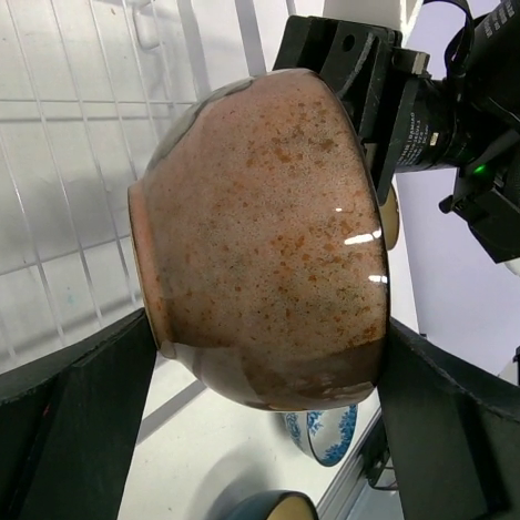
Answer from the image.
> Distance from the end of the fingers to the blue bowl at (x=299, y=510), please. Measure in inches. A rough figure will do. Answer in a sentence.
The Euclidean distance from the gripper fingertips to the blue bowl at (x=299, y=510) is 13 inches.
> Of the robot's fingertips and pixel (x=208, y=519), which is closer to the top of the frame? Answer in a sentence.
The robot's fingertips are closer to the top edge than pixel (x=208, y=519).
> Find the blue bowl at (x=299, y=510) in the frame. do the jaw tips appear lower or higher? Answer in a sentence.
In the frame, the jaw tips appear higher than the blue bowl at (x=299, y=510).
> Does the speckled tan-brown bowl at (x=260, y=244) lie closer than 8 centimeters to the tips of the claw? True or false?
True.
